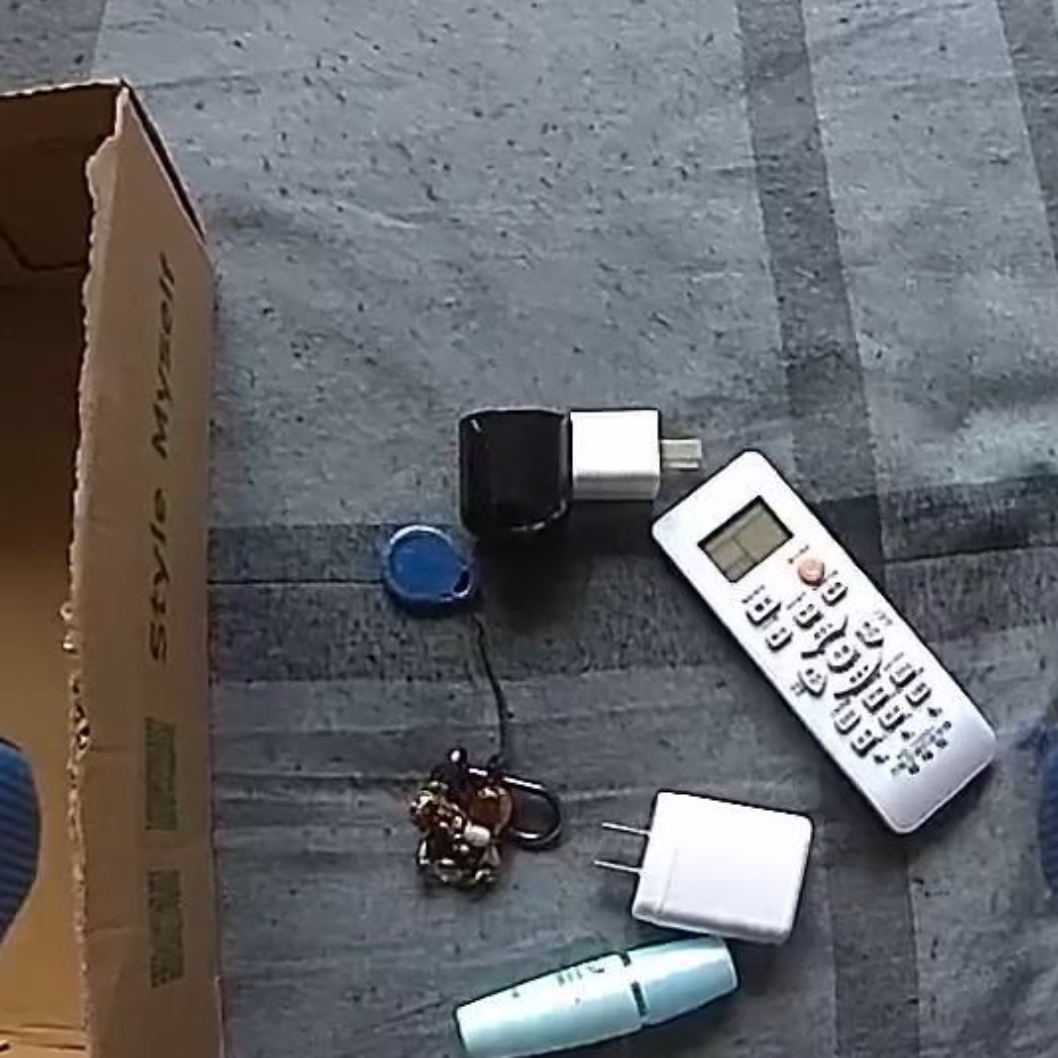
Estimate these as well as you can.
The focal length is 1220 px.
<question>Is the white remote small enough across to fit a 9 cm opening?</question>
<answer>yes</answer>
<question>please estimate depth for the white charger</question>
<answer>36.0 cm</answer>
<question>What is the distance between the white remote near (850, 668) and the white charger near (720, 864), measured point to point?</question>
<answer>7.8 cm</answer>
